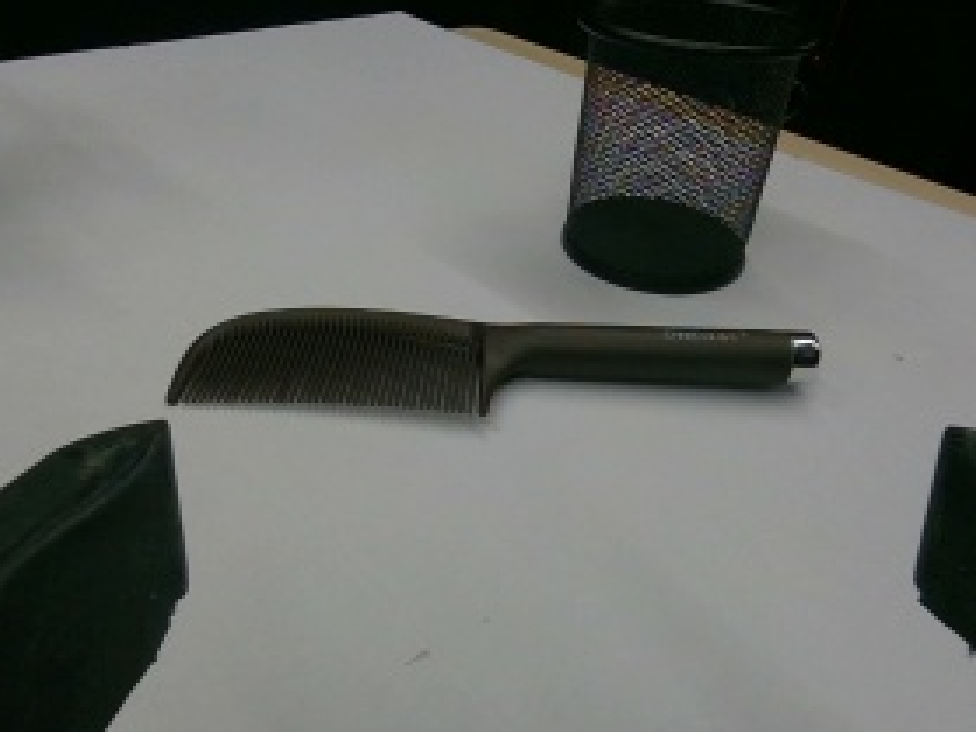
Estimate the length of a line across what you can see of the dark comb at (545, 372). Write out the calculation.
Physical size ~ 20.9 cm
Opposite edges: (182, 354), (786, 384)
Size in pixels = sqrt((786 - 182)**2 + (384 - 354)**2) = 605 px
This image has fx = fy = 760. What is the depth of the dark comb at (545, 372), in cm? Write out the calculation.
Distance = focal length * physical size / size in pixels = 760 * 20.9 / 605 = 26.3 cm
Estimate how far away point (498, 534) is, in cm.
21.5
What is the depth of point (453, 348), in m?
0.263
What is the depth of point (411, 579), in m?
0.201
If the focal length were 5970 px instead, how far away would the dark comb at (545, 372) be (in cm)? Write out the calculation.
Distance = focal length * physical size / size in pixels = 5970 * 20.9 / 605 = 206.2 cm
